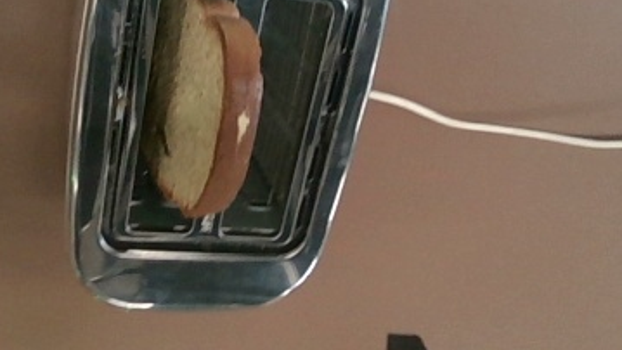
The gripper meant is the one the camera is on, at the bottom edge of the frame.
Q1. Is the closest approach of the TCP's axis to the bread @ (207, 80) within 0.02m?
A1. no

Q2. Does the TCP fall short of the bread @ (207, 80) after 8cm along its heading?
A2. yes

